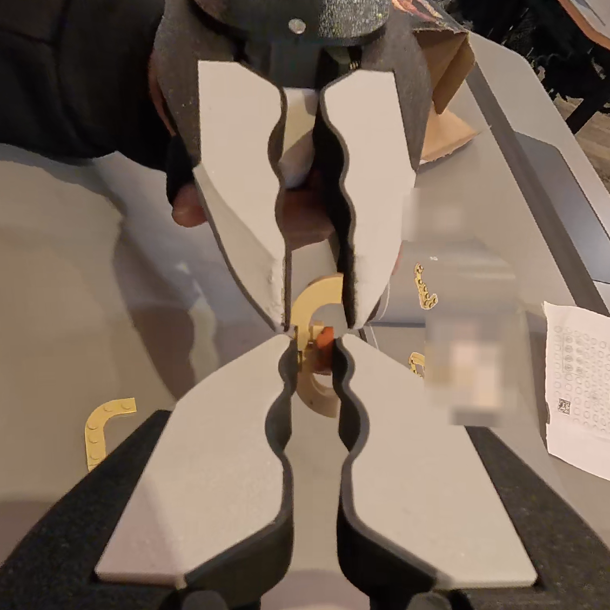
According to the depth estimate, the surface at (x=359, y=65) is 17.1 cm from the camera.
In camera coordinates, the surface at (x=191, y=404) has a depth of 9.5 cm.
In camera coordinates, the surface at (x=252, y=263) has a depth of 13.4 cm.
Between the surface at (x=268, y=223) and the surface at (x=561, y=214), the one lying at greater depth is the surface at (x=561, y=214).
